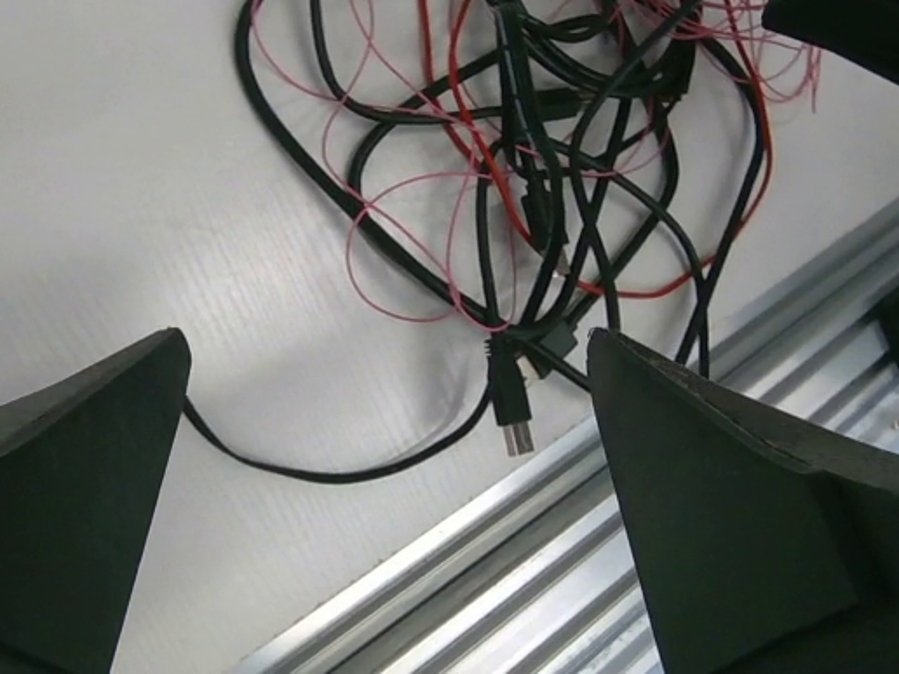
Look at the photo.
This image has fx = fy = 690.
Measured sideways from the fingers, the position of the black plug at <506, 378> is 48 millimetres right.
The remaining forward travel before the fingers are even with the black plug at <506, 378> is 61 millimetres.
